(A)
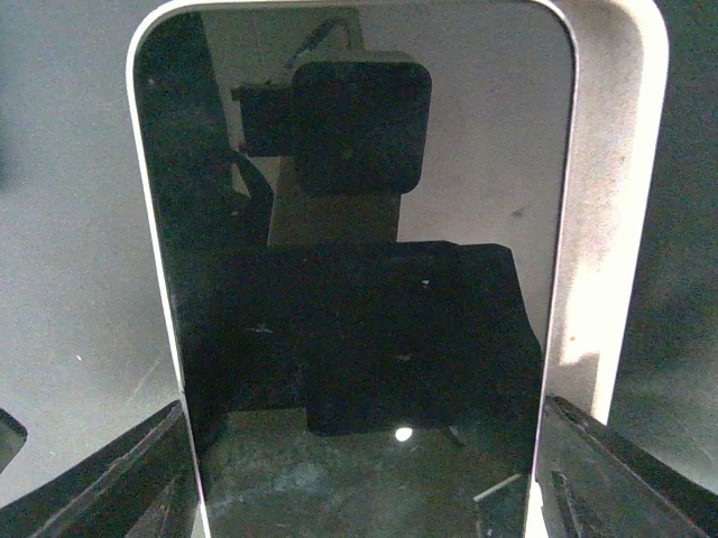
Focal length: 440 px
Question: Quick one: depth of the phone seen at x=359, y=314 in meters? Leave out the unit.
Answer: 0.084

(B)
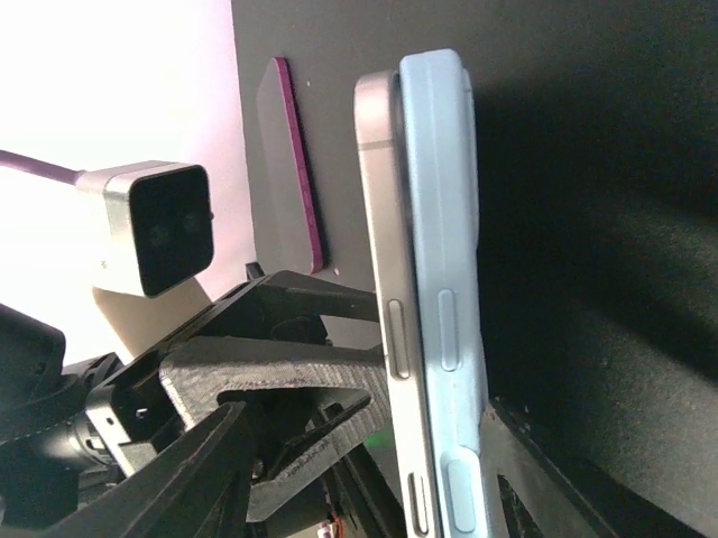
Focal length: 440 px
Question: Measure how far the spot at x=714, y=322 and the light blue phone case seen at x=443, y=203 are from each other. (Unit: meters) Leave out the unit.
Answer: 0.057

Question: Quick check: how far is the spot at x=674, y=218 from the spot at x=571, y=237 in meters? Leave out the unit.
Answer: 0.025

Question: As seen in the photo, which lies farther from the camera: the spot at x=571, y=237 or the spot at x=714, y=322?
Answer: spot at x=571, y=237

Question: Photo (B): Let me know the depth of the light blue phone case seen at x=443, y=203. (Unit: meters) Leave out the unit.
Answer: 0.082

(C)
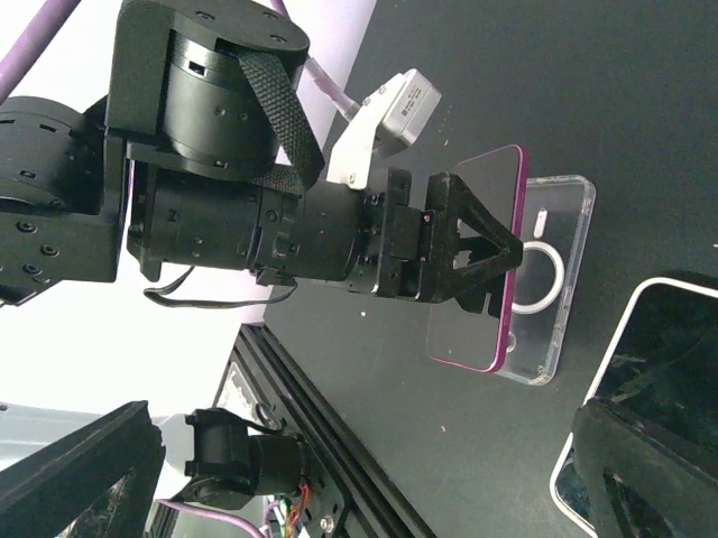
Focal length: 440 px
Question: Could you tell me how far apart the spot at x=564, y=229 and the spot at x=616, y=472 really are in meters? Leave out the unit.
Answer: 0.267

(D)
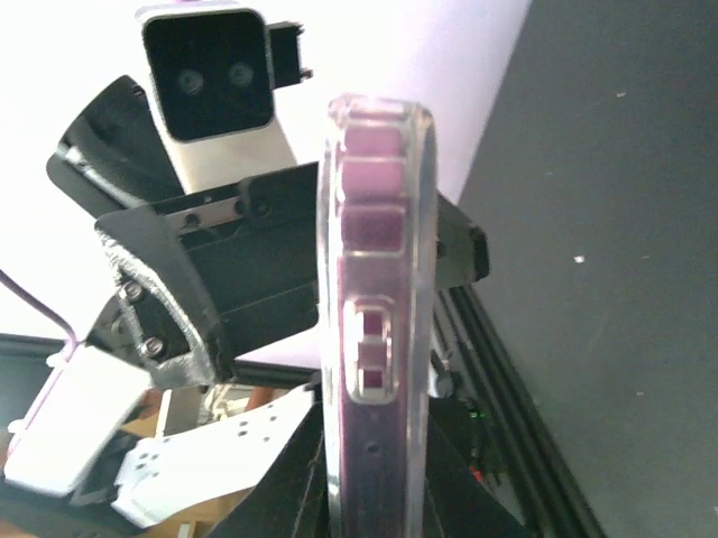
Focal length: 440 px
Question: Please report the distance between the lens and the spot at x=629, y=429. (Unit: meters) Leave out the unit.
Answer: 0.245

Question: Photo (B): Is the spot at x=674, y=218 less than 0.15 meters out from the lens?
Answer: yes

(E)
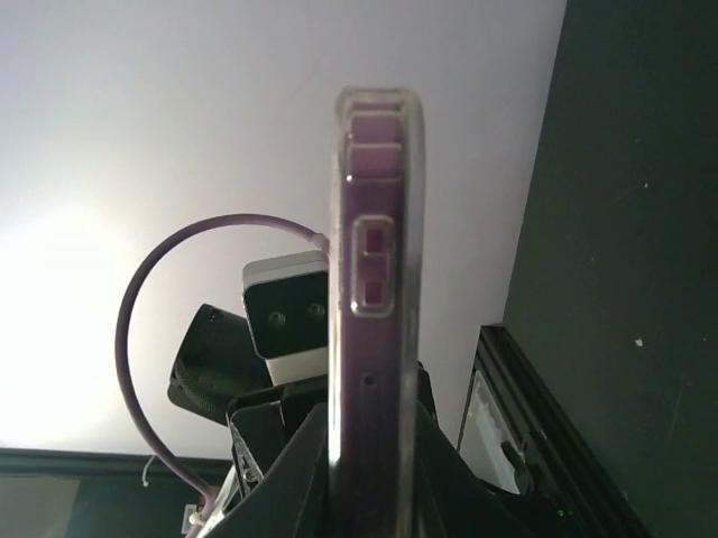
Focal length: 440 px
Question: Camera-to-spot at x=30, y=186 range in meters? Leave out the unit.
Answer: 0.579

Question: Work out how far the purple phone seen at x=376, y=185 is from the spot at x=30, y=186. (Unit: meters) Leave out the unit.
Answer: 0.689

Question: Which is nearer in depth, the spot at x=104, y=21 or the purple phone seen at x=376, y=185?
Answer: purple phone seen at x=376, y=185

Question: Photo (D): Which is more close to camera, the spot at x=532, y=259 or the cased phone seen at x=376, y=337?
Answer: cased phone seen at x=376, y=337

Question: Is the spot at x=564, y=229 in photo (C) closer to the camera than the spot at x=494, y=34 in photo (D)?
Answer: yes

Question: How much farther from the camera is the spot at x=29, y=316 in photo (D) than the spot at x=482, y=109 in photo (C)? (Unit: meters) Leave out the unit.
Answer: 0.253

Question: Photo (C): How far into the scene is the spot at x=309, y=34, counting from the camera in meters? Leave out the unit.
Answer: 0.674

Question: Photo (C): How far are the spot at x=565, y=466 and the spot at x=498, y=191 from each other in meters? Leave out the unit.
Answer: 0.177

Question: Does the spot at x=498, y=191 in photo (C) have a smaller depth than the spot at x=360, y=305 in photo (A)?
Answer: no

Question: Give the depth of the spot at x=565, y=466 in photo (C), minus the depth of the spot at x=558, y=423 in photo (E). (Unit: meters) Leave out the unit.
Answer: -0.151

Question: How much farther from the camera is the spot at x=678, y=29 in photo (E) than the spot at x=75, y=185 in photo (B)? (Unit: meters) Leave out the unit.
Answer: 0.146

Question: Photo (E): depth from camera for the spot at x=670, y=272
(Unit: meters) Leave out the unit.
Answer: 0.286

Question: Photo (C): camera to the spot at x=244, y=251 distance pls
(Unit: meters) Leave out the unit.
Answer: 0.216

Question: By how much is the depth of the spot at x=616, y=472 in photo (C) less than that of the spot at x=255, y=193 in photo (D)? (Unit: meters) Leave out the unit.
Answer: 0.088

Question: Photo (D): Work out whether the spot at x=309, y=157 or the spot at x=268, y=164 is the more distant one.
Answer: spot at x=309, y=157

